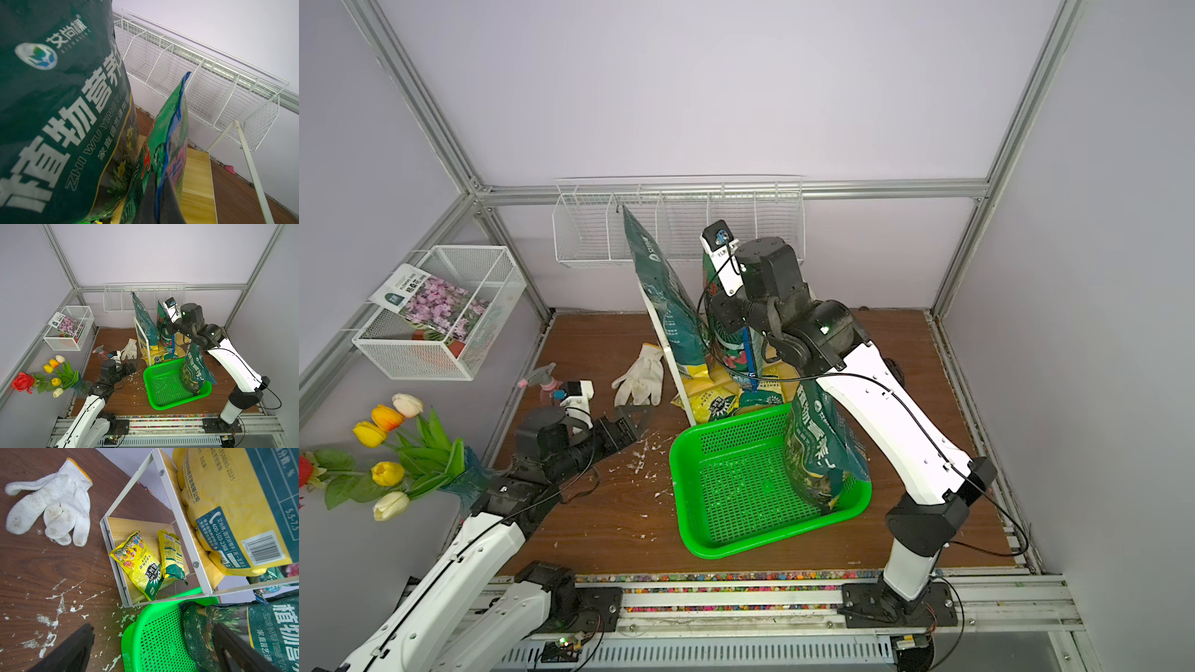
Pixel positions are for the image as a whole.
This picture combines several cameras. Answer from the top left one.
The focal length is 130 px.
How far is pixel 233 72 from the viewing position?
0.340 metres

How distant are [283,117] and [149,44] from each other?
496 millimetres

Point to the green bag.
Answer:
[173,126]

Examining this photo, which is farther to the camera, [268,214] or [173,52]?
[173,52]

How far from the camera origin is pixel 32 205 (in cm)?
7.8

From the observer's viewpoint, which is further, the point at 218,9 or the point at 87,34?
the point at 218,9

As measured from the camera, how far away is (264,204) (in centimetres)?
16.6

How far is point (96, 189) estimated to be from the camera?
12.6 centimetres

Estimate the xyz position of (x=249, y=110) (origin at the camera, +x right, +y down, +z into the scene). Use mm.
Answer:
(331, -4, 395)

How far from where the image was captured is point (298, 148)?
0.366 metres

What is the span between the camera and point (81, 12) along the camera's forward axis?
10.3cm

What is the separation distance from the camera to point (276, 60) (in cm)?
28.9

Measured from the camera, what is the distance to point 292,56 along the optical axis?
0.886 feet

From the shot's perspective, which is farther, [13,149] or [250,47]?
[250,47]

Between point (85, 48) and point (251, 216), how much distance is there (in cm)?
72.0

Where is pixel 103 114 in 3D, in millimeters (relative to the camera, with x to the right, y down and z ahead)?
(-46, 2, 131)

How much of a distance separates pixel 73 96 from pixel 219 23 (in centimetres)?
39.2

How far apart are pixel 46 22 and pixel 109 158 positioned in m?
0.121
